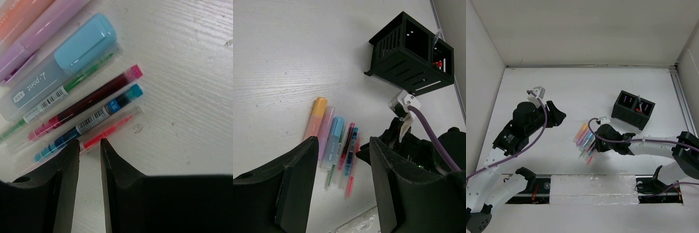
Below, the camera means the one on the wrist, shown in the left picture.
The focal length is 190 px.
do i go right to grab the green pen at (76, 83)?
no
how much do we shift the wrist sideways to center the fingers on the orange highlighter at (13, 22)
5.6 cm to the left
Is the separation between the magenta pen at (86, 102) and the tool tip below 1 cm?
no
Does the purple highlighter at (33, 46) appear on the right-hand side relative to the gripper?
no
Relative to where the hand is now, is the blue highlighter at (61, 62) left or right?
left
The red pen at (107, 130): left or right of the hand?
right
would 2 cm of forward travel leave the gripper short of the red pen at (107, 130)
no
